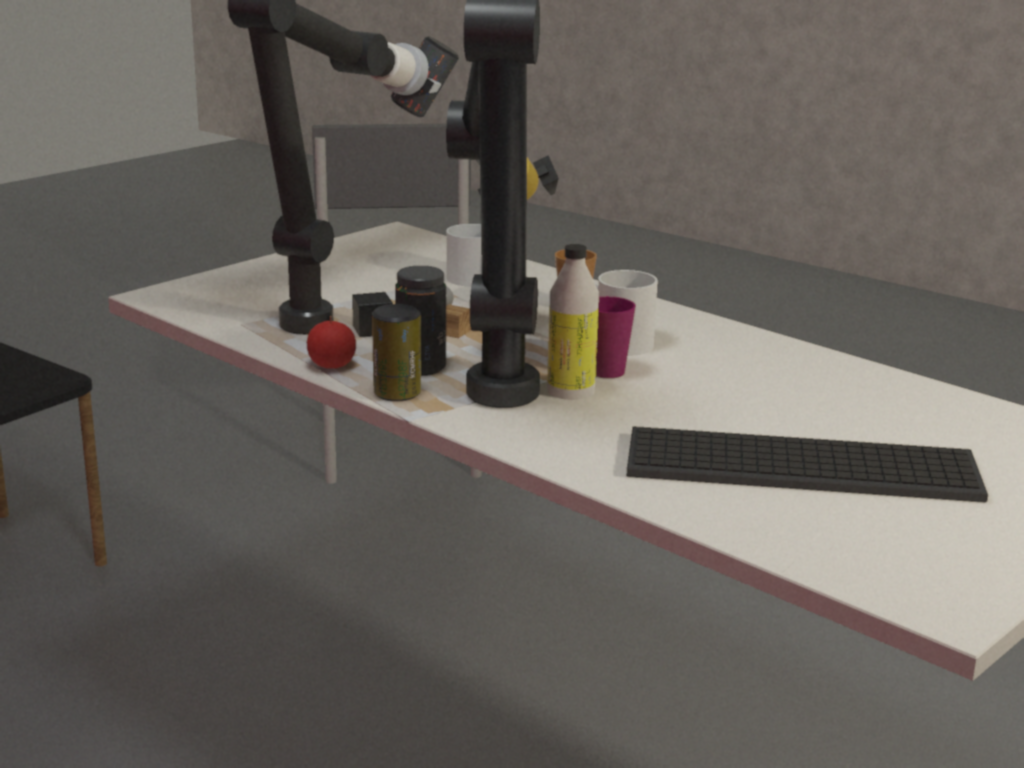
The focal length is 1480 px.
### Along the viewing direction, how far away is the cup at (x=613, y=335) (metres)?
Maybe 2.09 m.

### Along the viewing direction, how far away is the keyboard at (x=805, y=464) (metres)?
Maybe 1.83 m.

### Along the viewing direction, how far away is the can at (x=396, y=352) (metres)?
Maybe 2.00 m.

### Along the viewing direction, how far away is the jar at (x=431, y=307) (metres)?
Maybe 2.08 m.

### Along the viewing direction, how far away is the spot at pixel (x=753, y=409) (metres)?
Maybe 2.03 m.

### Along the viewing direction, how far away is the spot at pixel (x=256, y=597) (metres)?
Maybe 3.30 m.

